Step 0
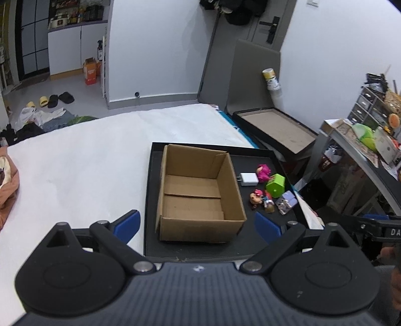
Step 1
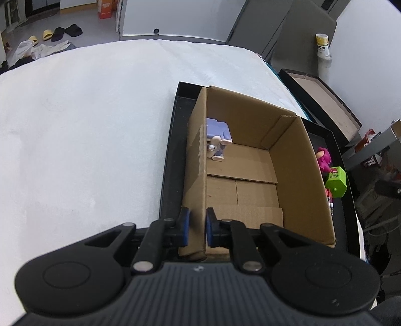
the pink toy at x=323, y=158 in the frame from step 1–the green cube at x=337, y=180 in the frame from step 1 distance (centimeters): 6.1
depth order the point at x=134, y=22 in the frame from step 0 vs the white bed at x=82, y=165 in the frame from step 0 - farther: point at x=134, y=22 in the frame from step 0
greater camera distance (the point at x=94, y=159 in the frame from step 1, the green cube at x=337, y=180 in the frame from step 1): green cube at x=337, y=180 in the frame from step 1
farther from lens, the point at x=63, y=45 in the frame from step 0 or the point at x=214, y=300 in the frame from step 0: point at x=63, y=45 in the frame from step 0
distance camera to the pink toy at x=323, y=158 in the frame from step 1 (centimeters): 34.9
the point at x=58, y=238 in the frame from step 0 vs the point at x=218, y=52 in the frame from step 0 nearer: point at x=58, y=238 in the frame from step 0
